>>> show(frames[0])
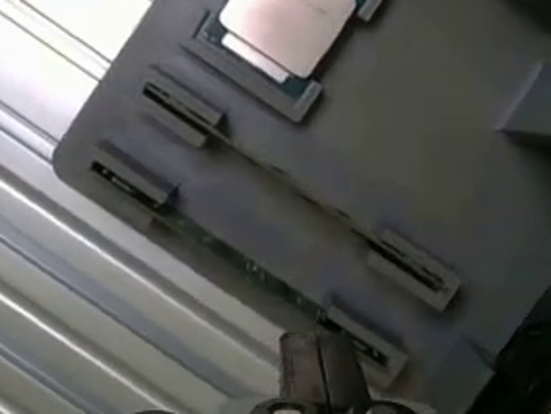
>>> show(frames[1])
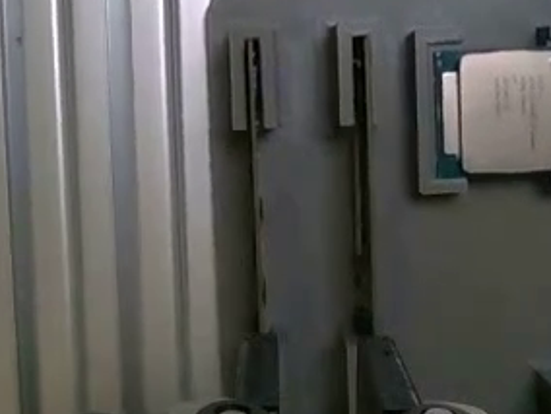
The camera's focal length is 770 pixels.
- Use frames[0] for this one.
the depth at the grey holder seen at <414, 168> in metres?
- 0.309 m
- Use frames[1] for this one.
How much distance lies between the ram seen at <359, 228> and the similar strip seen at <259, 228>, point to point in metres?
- 0.037 m
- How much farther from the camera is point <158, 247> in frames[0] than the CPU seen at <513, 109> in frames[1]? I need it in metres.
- 0.053 m
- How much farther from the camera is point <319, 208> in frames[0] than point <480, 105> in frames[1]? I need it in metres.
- 0.045 m
